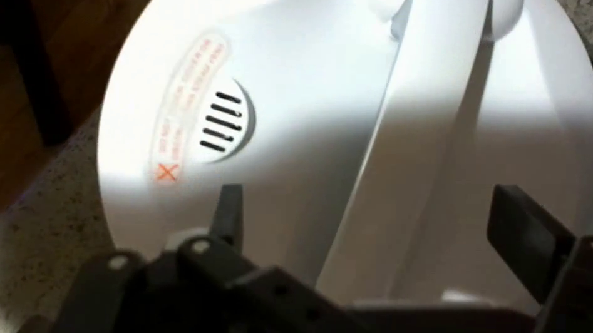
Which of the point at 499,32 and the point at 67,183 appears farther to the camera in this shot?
the point at 67,183

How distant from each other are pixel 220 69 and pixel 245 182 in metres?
0.054

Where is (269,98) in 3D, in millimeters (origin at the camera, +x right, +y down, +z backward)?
(-12, -31, -210)

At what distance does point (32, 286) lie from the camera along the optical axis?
47.0 cm

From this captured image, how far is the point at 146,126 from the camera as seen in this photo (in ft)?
0.671

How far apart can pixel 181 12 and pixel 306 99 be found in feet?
0.222

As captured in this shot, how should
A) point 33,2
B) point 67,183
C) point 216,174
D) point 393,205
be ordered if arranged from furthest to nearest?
point 33,2 → point 67,183 → point 216,174 → point 393,205

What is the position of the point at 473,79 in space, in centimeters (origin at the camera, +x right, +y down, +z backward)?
(8.1, -4.0, -21.3)

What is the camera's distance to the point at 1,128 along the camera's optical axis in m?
1.217

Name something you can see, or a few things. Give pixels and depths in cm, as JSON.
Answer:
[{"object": "small slotted vent", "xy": [221, 122], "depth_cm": 20.8}, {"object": "red-lettered label", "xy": [183, 101], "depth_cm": 20.4}]

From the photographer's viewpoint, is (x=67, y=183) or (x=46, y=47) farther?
(x=46, y=47)

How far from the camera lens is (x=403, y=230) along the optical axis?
19.3 centimetres

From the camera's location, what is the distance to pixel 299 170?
219mm

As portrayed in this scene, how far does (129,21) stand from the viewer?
1268 millimetres

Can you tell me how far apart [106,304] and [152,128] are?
0.124 meters

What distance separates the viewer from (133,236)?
8.52 inches

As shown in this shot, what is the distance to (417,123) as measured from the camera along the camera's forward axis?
7.31 inches

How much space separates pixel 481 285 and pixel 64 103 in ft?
4.282
